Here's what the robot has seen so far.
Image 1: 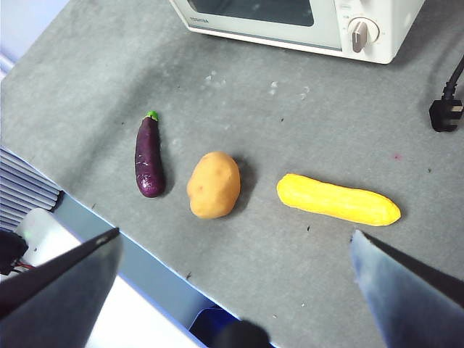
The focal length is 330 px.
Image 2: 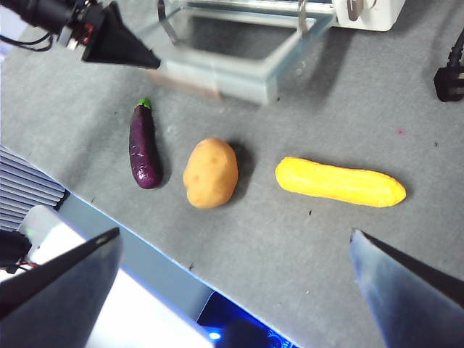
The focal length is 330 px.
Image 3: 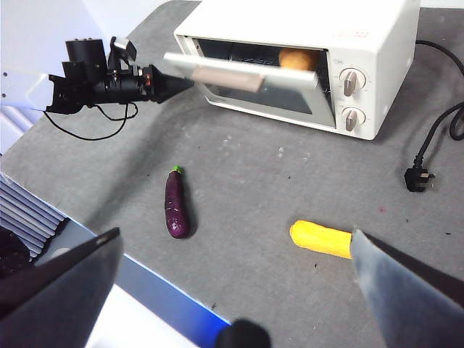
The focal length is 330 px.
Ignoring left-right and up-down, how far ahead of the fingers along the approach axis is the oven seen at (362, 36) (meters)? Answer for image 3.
Around 0.343 m to go.
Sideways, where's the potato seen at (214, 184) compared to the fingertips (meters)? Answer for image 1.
0.027 m to the left or so.
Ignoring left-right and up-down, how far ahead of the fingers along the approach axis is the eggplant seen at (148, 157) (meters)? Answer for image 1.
Approx. 0.344 m.
